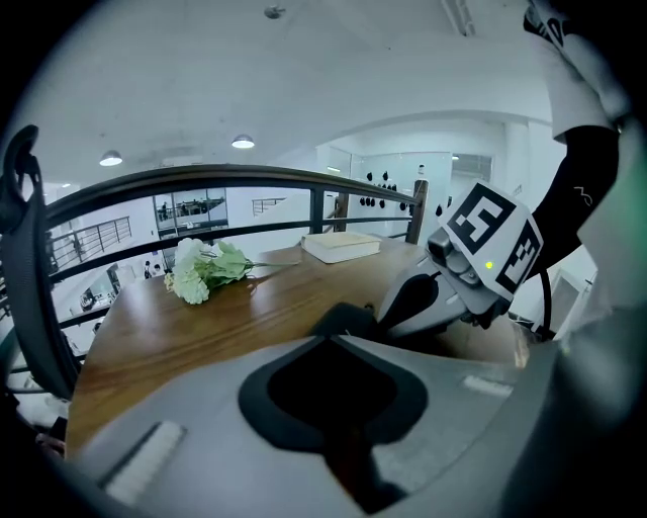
Check: the spot at pixel (291, 299) nearer than 20 cm to camera?
a: No
b: Yes
a
How far from the camera would you say the spot at pixel (293, 158) is?
a: 619 cm
b: 211 cm
c: 123 cm
d: 361 cm
d
If I drew a straight line from the spot at pixel (293, 158) to the spot at pixel (447, 162), how long would it be?
a: 739 cm
b: 381 cm
b
So how much further back is the spot at pixel (401, 127) than the spot at pixel (342, 250), then?
a: 332 cm
b: 148 cm
c: 222 cm
d: 99 cm
c
camera to the spot at pixel (378, 163) distance pls
a: 259 cm
b: 538 cm
c: 374 cm
c
